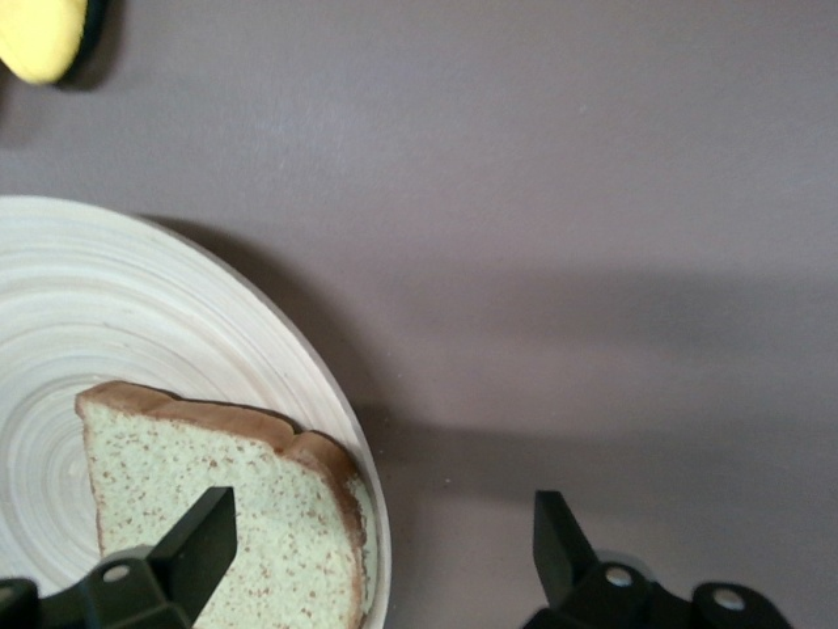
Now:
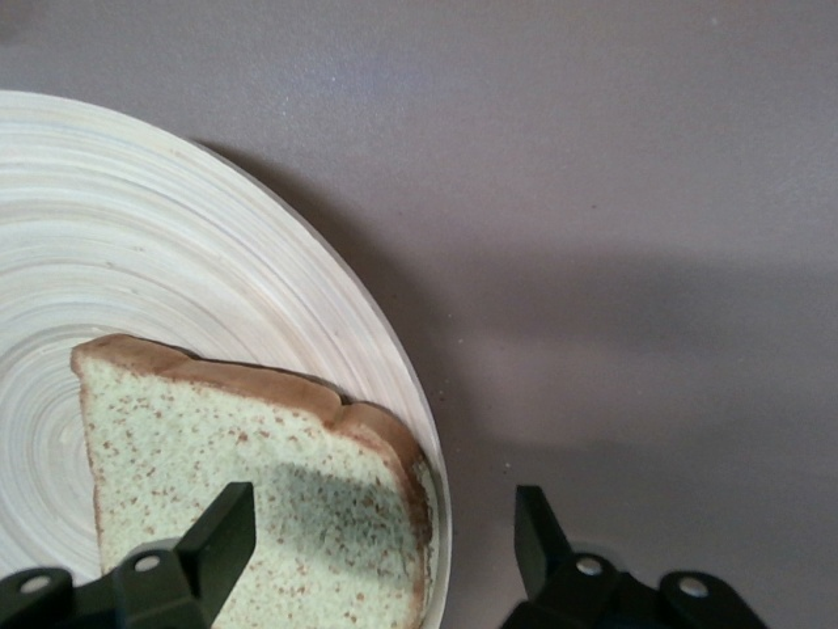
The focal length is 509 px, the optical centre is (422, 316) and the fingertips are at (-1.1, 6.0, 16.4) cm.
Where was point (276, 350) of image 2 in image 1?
[242, 390]
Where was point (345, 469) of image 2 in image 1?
[292, 487]
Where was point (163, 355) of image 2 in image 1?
[149, 398]
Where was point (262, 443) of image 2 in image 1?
[228, 468]
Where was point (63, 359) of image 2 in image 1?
[69, 404]
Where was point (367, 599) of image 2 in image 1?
[318, 596]
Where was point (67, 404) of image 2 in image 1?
[73, 441]
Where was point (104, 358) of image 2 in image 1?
[101, 402]
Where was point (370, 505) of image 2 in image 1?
[314, 515]
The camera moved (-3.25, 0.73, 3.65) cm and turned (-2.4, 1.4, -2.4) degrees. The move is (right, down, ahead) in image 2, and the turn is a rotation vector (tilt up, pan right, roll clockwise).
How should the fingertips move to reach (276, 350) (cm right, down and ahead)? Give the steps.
Match in image 1: (242, 390)
Lens distortion: small
Without the rotation = (242, 390) rotated by (2.4, -1.4, 2.4) degrees = (226, 361)
Shift in x = 226 - 276 = -50 px
Pixels from centre = 226 - 422 = -196 px
Depth = (focal length * move right - pixels from centre * move ahead) / shift = (509 * (-3.25) - (-196) * 3.65) / (-50) = (-1654.25 - (-715.4)) / (-50) = -938.85 / (-50) = 18.8 cm
Right of the camera = (x - centre x) * depth / focal length = (276 - 422) * 18.8 / 509 = -5.4 cm
Down from the camera = (y - centre y) * depth / focal length = (350 - 316) * 18.8 / 509 = 1.3 cm
Offset = (right, down, depth) - fingertips = (-5.4, 1.3, 18.8) - (-1.1, 6.0, 16.4) = (-4.3, -4.7, 2.4) cm
Would closing now pinch that exact spot? no
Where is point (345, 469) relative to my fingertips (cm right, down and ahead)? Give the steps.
Match in image 1: (292, 487)
Lens distortion: small
Without the rotation = (292, 487) rotated by (2.4, -1.4, 2.4) degrees = (274, 459)
Shift in x = 274 - 345 = -71 px
Pixels from centre = 274 - 422 = -148 px
Depth = (focal length * move right - pixels from centre * move ahead) / shift = (509 * (-3.25) - (-148) * 3.65) / (-71) = (-1654.25 - (-540.2)) / (-71) = -1114.05 / (-71) = 15.7 cm
Right of the camera = (x - centre x) * depth / focal length = (345 - 422) * 15.7 / 509 = -2.4 cm
Down from the camera = (y - centre y) * depth / focal length = (469 - 316) * 15.7 / 509 = 4.7 cm
Offset = (right, down, depth) - fingertips = (-2.4, 4.7, 15.7) - (-1.1, 6.0, 16.4) = (-1.3, -1.3, -0.7) cm
Would closing now pinch that exact spot? maybe
